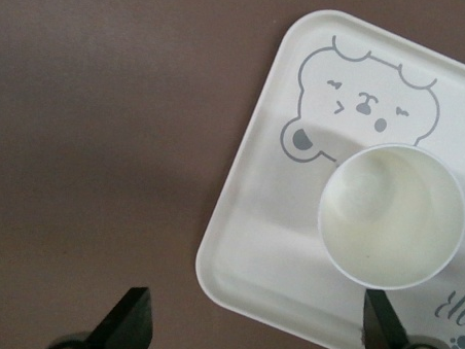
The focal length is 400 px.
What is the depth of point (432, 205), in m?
0.250
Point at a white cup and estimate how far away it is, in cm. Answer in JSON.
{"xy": [392, 212], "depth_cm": 27.3}
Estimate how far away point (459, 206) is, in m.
0.228
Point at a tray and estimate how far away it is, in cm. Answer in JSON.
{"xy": [351, 86], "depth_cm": 27.5}
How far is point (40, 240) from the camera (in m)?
0.296
